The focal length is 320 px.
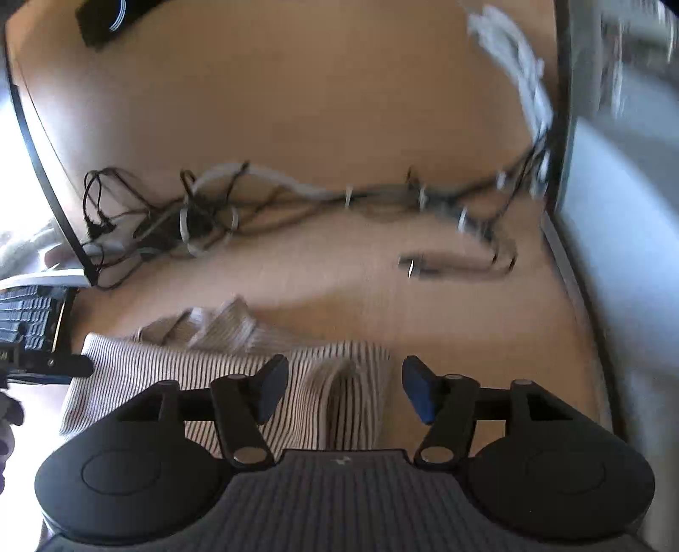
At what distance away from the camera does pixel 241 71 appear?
0.759 ft

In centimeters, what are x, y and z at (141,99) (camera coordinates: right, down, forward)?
(-23.1, -22.3, 24.9)

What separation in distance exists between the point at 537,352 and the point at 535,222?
13.5 cm

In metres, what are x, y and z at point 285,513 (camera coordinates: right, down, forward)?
(-0.010, 0.036, 0.042)

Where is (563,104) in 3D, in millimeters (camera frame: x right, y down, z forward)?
(163, -142, 159)

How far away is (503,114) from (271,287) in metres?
0.277

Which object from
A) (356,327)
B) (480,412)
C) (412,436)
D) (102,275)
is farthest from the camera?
(102,275)

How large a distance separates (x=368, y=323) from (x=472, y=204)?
0.157 m

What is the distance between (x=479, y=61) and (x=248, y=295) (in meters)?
0.302

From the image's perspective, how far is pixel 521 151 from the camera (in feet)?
0.851

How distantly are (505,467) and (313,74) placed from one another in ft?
1.002

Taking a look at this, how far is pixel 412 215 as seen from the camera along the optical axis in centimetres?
30.0

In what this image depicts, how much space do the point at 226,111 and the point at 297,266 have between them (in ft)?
0.591

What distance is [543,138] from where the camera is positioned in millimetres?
217

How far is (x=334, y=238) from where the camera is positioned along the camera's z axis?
0.300 metres

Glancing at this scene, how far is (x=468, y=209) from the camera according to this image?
0.891ft

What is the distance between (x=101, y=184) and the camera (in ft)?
1.173

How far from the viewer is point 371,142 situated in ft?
0.931

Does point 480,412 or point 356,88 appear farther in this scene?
point 356,88

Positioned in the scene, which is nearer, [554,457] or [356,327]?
[554,457]

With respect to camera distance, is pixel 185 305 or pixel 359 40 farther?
pixel 185 305

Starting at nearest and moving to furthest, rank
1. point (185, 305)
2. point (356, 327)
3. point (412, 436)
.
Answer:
point (412, 436) < point (356, 327) < point (185, 305)

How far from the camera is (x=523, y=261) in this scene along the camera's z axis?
23.9 centimetres
